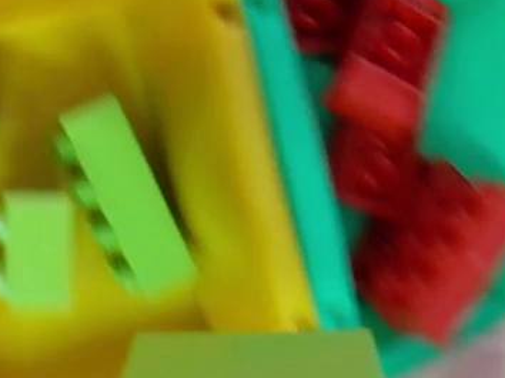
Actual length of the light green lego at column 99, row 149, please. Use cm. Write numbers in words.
six centimetres
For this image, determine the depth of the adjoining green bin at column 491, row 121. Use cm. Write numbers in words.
twenty-two centimetres
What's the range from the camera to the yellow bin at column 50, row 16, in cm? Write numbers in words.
nineteen centimetres
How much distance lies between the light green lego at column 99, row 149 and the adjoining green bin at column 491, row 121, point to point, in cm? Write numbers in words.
fifteen centimetres
